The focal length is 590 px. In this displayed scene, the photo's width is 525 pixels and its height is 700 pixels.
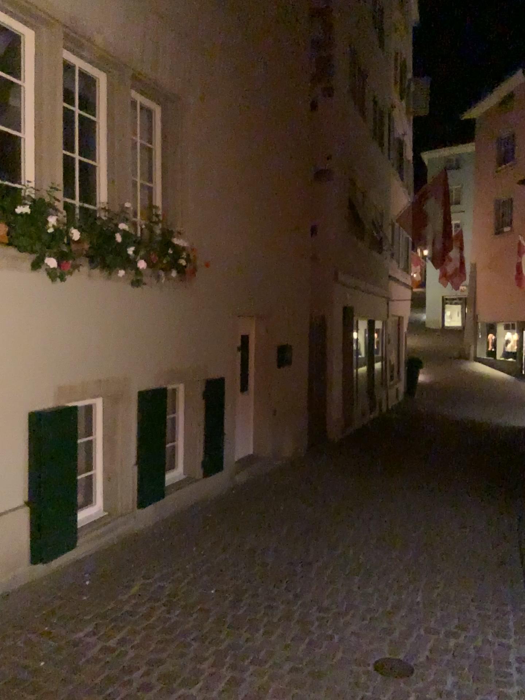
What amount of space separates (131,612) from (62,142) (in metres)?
3.23

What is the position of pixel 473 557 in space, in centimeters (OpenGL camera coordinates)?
(164, -167, -455)

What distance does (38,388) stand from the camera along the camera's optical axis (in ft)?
13.2

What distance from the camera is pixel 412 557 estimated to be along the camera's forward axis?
4.50m

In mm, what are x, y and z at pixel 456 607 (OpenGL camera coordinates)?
(1232, -1670, -3697)

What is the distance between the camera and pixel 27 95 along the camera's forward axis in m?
3.86

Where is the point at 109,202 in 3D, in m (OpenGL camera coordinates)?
(-1.24, 1.14, -4.79)

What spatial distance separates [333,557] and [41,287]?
2902 millimetres

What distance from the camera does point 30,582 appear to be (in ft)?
12.5

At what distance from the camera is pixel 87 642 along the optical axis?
3.12 m

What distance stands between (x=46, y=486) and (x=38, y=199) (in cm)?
190

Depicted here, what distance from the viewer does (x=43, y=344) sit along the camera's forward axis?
4.03 metres

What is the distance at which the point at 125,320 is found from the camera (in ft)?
16.0

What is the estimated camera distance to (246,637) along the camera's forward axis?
126 inches

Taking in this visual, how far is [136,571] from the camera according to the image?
4098mm

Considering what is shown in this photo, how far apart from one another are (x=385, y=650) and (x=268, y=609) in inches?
29.5
